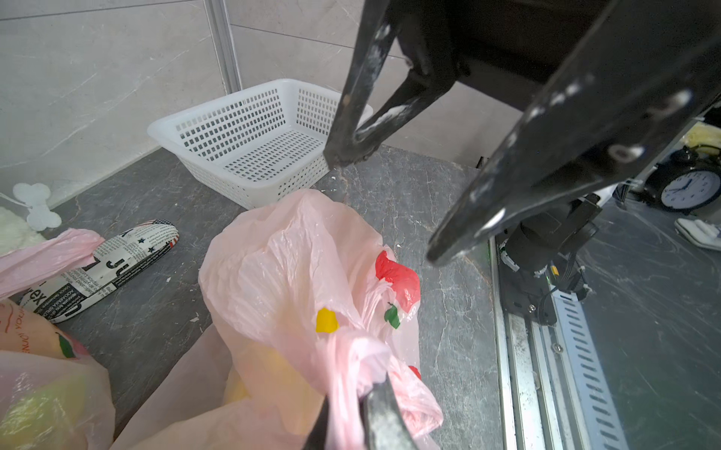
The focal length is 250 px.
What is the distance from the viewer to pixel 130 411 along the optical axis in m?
0.249

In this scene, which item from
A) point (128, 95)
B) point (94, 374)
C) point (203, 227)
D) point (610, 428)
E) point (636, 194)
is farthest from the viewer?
point (636, 194)

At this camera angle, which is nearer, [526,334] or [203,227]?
[526,334]

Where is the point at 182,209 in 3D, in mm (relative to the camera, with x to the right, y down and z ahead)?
(-309, -9, 438)

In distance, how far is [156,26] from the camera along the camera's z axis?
0.523 meters

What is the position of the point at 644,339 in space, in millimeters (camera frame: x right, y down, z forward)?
(404, 166, 356)

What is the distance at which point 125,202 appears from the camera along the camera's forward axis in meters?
0.435

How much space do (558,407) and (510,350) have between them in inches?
2.56

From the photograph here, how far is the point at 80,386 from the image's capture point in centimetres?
19.2

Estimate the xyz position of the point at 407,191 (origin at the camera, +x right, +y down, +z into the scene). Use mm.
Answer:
(101, -48, 535)

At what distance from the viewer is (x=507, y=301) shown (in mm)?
367

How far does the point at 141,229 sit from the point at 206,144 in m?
0.203

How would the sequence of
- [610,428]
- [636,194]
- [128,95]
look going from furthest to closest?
[636,194]
[128,95]
[610,428]

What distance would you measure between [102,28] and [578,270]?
2.907ft

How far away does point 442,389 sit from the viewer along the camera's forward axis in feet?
0.951

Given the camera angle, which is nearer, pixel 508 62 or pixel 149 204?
pixel 508 62

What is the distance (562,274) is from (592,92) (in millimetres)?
441

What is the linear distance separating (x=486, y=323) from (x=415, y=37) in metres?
0.357

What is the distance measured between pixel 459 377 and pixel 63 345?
0.413 meters

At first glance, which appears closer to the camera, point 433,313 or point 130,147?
point 433,313

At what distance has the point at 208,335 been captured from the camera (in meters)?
0.303

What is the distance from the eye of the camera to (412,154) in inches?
25.26

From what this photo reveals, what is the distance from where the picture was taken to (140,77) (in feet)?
1.690
